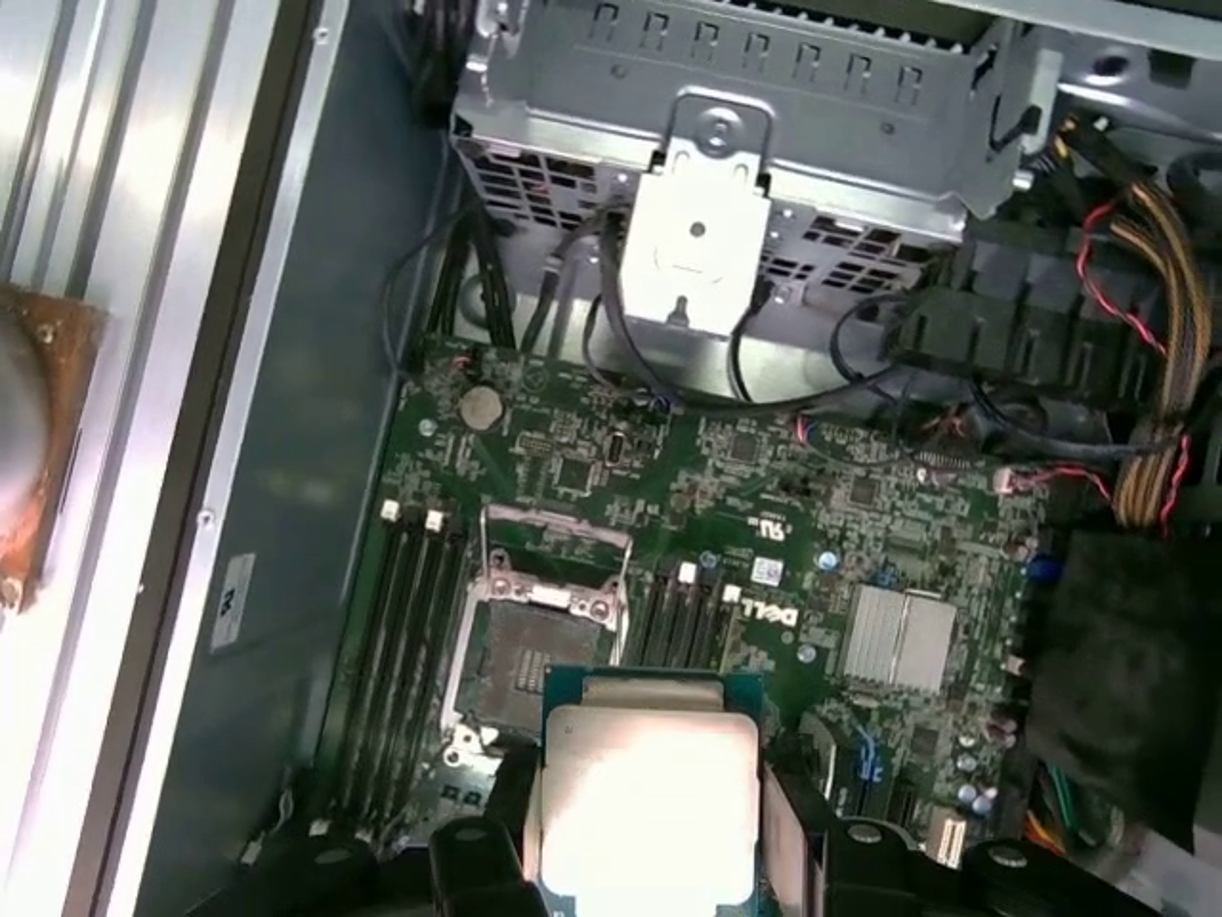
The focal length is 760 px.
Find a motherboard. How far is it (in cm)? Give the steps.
Position in the image: (562, 520)
Edges: (357, 577), (991, 709)
Size in pixels = √((991 − 357)² + (709 − 577)²) = 648 px
Real size ≈ 30.1 cm
Distance = focal length × real size / size in pixels = 760 × 30.1 / 648 = 35.3 cm
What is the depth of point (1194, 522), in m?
0.271
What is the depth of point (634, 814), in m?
0.150
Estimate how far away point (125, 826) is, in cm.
20.3
